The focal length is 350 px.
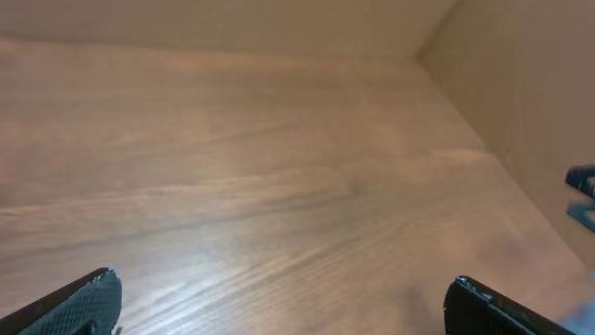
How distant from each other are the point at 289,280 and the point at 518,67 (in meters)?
0.83

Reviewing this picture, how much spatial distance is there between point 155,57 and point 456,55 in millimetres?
864

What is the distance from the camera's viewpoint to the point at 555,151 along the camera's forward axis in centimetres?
86.8

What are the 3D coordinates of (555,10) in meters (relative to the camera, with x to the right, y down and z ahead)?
(0.614, -0.375, 0.834)

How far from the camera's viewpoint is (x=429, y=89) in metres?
1.09

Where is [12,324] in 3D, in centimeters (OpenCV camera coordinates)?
(-5.2, 2.8, 6.0)

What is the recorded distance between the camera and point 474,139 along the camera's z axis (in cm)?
101.2

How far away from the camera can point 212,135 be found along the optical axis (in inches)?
26.02

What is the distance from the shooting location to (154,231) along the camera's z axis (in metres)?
0.51

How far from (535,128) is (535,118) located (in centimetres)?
2.7

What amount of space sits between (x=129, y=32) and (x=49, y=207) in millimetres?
413

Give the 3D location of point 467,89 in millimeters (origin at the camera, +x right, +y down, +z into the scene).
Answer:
(508, -233, 1043)

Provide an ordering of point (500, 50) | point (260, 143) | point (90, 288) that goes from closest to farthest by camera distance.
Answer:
1. point (90, 288)
2. point (260, 143)
3. point (500, 50)

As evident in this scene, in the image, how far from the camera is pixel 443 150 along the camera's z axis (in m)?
0.92

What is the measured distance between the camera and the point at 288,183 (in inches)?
25.91

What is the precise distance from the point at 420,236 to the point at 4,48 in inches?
34.18

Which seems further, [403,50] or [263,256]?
[403,50]

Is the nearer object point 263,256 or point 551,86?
point 263,256

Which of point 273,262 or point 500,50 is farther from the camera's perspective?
point 500,50

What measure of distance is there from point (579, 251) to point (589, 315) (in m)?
0.17

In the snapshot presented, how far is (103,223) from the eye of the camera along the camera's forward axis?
48.7 centimetres

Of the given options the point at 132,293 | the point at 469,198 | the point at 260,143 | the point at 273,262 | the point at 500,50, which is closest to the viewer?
the point at 132,293

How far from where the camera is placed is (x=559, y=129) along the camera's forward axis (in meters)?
0.85
